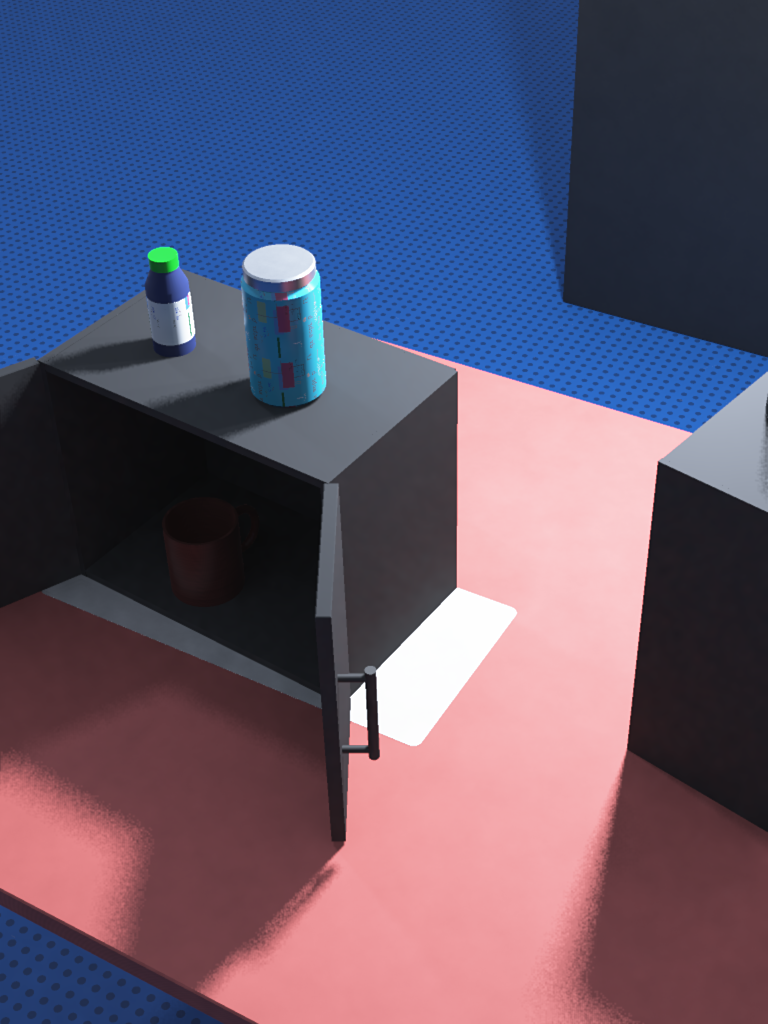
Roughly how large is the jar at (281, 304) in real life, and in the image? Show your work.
Physical size ≈ 16.1 cm
Opposite edges: (278, 245), (288, 407)
Size in pixels = sqrt((288 - 278)^2 + (407 - 245)^2) = 162 px
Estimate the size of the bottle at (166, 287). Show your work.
Physical size ≈ 11.7 cm
Opposite edges: (162, 247), (175, 356)
Size in pixels = sqrt((175 - 162)^2 + (356 - 247)^2) = 110 px
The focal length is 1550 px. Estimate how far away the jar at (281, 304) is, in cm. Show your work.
Distance from the camera = focal length * physical size / size in pixels = 1550 * 16.1 / 162 = 154.0 cm
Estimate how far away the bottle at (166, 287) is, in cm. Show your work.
Distance from the camera = focal length * physical size / size in pixels = 1550 * 11.7 / 110 = 164.9 cm
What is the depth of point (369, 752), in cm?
146.6
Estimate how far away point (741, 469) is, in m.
1.349
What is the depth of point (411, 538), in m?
1.652
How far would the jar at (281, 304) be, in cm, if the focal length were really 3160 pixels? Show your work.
Distance from the camera = focal length * physical size / size in pixels = 3160 * 16.1 / 162 = 314.0 cm
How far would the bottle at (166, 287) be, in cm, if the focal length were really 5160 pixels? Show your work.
Distance from the camera = focal length * physical size / size in pixels = 5160 * 11.7 / 110 = 548.8 cm
